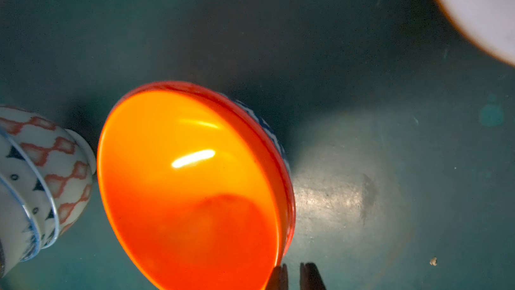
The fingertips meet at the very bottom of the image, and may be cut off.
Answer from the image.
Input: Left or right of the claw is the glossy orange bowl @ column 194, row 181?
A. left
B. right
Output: A
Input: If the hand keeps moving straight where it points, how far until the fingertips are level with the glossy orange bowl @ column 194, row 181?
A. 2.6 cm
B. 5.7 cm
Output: B
